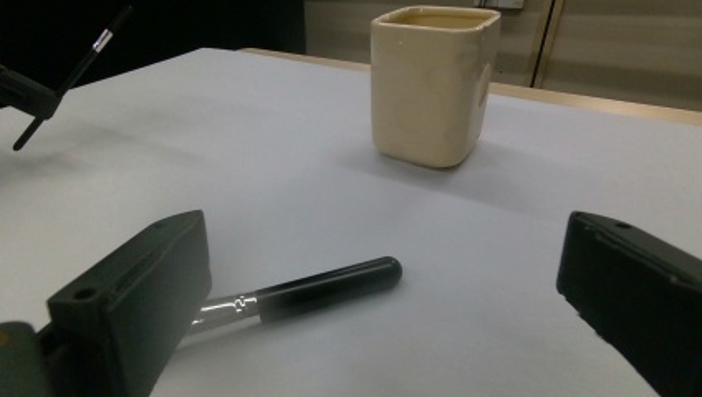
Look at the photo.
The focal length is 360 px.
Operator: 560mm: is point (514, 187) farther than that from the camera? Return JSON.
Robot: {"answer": false}
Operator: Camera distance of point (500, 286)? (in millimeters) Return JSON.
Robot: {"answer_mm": 198}
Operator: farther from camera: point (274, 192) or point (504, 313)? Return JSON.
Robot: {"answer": "point (274, 192)"}
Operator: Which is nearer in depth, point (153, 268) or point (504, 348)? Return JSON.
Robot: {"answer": "point (153, 268)"}
